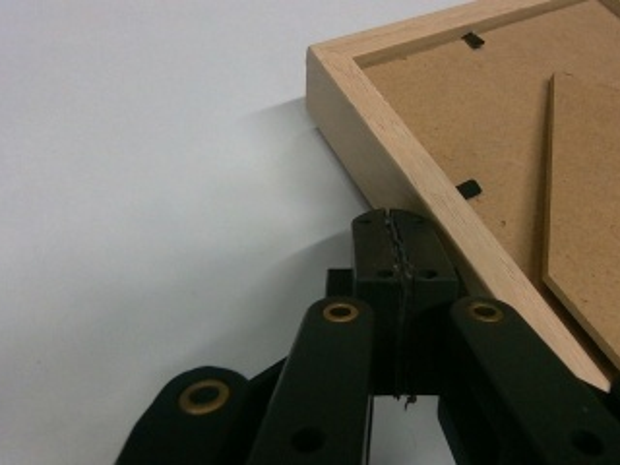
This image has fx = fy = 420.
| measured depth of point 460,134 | 105 mm |
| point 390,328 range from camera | 71 mm |
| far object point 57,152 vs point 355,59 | point 57,152 |
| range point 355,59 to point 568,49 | 71 mm |
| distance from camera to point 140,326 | 108 mm |
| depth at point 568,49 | 124 mm |
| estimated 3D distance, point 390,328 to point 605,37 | 128 mm |
